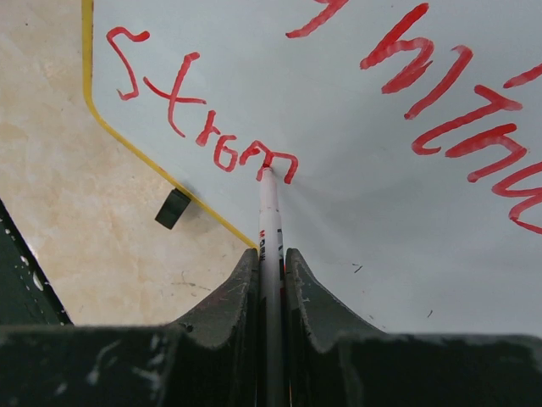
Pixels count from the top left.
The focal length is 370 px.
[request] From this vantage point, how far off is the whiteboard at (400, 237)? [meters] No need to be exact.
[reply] 0.17
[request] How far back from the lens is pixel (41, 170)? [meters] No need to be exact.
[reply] 0.27
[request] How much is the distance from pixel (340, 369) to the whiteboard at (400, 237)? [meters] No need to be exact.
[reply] 0.15
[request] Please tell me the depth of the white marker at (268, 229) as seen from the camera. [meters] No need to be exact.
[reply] 0.15
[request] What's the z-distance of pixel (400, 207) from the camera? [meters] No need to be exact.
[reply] 0.16
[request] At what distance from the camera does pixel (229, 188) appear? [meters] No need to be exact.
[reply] 0.21
